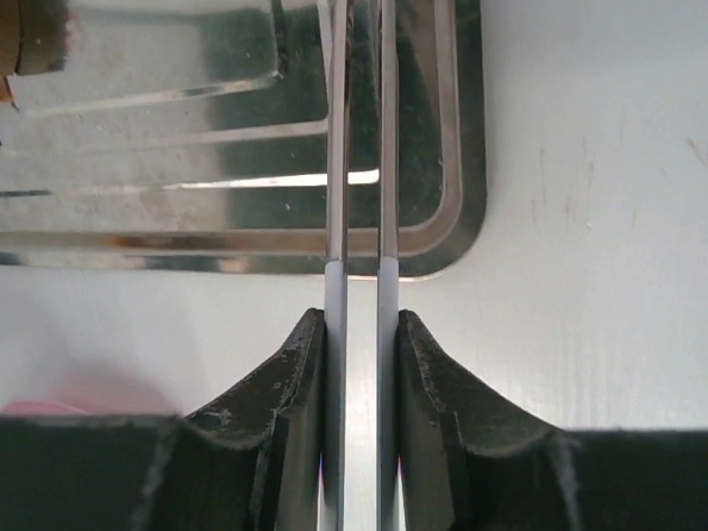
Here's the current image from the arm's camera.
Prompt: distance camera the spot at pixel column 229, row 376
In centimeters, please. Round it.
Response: 29

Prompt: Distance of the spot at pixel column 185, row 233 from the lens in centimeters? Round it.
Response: 27

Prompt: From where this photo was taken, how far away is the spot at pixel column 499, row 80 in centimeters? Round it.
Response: 19

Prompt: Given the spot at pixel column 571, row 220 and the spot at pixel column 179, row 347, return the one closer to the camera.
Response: spot at pixel column 571, row 220

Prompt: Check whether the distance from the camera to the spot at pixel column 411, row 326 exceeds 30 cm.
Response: No

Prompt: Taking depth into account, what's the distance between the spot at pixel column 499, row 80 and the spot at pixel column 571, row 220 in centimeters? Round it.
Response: 6

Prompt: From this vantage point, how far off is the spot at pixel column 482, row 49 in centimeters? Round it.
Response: 18

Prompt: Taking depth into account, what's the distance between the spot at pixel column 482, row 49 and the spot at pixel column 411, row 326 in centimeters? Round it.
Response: 11

